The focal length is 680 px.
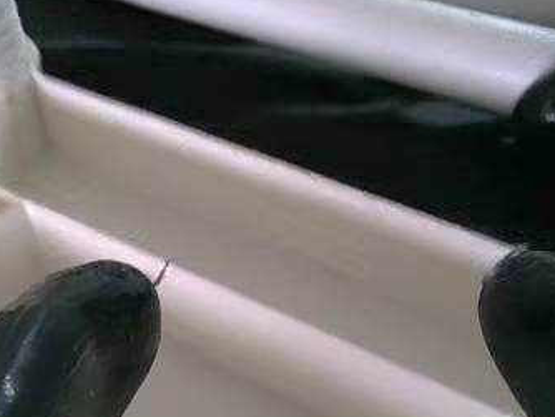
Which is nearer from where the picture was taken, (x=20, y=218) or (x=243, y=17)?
(x=20, y=218)

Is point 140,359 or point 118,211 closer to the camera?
point 140,359

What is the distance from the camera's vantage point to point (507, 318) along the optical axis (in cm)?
9.1

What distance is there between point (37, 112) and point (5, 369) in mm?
221

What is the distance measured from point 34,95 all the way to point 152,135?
0.171 ft

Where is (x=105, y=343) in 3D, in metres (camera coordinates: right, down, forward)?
(-0.021, 0.016, 0.080)

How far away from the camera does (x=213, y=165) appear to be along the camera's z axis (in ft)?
0.794

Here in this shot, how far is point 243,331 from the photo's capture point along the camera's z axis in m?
0.205

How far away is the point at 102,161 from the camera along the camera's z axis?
27.3 centimetres

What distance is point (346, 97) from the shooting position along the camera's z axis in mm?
337

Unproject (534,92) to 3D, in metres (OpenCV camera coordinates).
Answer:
(0.094, -0.042, 0.252)

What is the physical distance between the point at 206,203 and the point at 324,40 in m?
0.106

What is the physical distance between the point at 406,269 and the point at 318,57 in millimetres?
144

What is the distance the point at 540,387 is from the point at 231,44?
0.313m

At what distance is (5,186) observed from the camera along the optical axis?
0.867 feet

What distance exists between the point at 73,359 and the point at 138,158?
0.649 feet

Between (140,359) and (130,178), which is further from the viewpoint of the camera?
(130,178)

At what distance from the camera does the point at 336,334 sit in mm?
220

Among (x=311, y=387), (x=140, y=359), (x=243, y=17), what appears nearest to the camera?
(x=140, y=359)

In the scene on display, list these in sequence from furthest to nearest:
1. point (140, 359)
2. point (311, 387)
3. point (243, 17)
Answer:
point (243, 17) > point (311, 387) > point (140, 359)

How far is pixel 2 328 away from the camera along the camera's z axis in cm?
7.0

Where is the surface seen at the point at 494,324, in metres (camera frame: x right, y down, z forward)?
(0.031, 0.017, 0.095)

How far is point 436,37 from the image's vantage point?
28.1 cm
